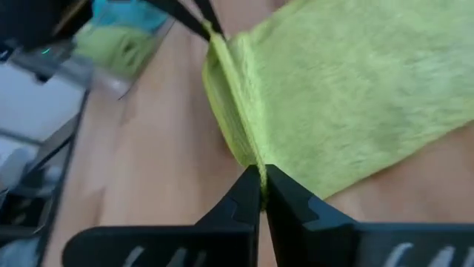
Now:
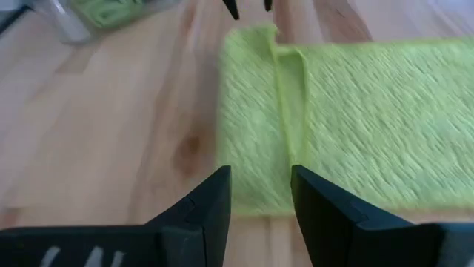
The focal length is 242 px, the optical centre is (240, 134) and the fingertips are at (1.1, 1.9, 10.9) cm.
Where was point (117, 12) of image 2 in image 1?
[138, 55]
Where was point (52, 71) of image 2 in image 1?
[118, 125]
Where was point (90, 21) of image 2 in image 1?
[125, 73]
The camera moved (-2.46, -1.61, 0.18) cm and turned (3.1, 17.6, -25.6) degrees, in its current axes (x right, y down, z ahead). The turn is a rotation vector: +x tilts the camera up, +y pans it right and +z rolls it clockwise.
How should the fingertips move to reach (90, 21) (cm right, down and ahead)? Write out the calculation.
Match in image 1: (125, 73)
Lens distortion: small, but the parallax is too slight for a reliable depth
Depth by eye ≈ 25.1 cm
Right of the camera ≈ -15.8 cm
Down from the camera ≈ -11.9 cm
Offset = (right, down, depth) − fingertips = (-15.8, -11.9, 25.1) − (1.1, 1.9, 10.9) = (-16.9, -13.8, 14.2) cm
Would the fingertips close on that exact spot? no
